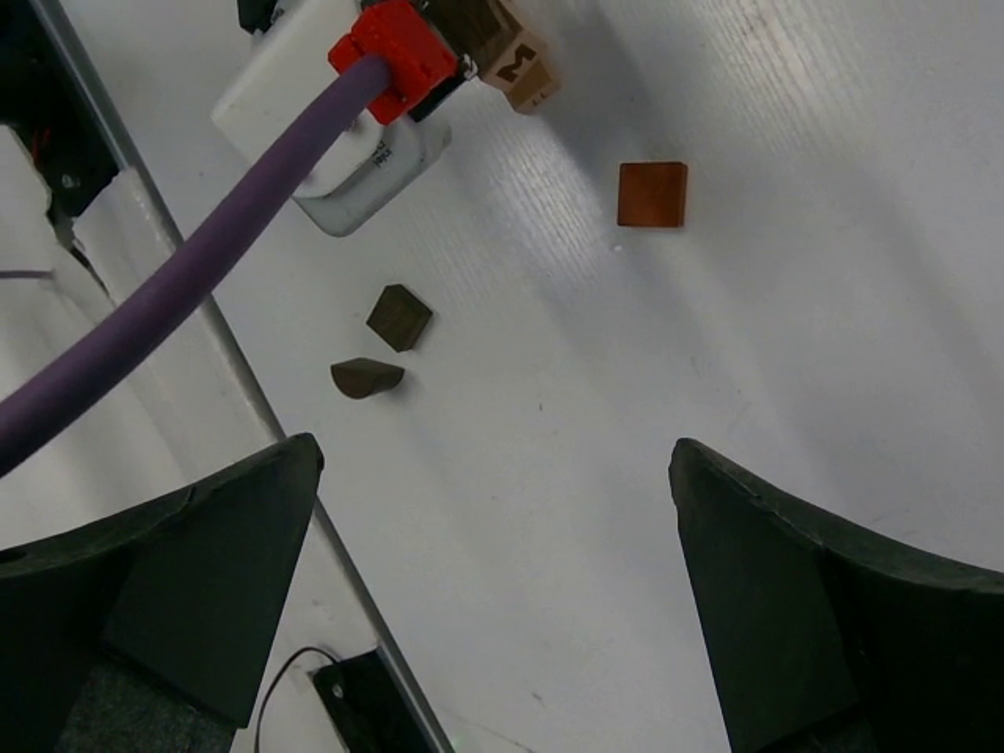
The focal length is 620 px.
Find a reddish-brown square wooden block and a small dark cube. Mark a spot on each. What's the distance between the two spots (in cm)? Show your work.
Reddish-brown square wooden block: pixel (653, 187), depth ≈ 29.2 cm
Small dark cube: pixel (399, 317), depth ≈ 36.8 cm
Gap in the image plane ≈ 14.5 cm
Depth gap = 36.8 - 29.2 = 7.6 cm
Straight-line distance = sqrt(gap in the image plane^2 + depth gap^2) = sqrt(14.5^2 + 7.6^2) = 16.4 cm
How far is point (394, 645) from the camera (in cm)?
44.7
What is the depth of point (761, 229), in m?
0.287
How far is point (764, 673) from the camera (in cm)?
9.3
